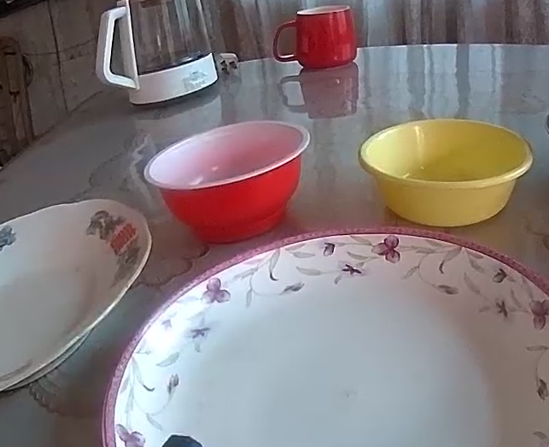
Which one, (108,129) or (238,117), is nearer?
(238,117)

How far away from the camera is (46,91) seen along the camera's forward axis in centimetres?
216.3

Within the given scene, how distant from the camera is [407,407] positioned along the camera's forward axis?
0.20m

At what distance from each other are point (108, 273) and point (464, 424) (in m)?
0.22

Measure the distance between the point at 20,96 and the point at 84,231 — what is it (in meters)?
2.13

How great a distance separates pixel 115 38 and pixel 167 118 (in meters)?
0.15

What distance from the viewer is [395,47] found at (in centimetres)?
82.0

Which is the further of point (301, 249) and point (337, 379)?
point (301, 249)

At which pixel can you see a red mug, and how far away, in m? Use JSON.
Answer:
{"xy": [324, 34], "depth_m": 0.723}

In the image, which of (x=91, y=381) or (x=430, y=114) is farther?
(x=430, y=114)

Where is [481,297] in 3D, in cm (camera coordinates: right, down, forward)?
(10.1, 3.5, 24.1)

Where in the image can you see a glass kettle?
[162, 55]

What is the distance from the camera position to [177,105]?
70.6cm

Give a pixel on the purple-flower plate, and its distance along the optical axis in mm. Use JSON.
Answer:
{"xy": [354, 408], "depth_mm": 206}

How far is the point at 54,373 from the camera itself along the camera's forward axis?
0.27 meters

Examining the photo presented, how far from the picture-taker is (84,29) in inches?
79.41

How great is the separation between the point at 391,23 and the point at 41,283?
170.3 centimetres

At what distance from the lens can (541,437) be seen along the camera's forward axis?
165 mm

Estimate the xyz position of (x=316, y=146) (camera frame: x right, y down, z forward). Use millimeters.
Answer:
(37, -71, 483)

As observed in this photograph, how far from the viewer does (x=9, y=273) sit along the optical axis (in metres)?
0.35
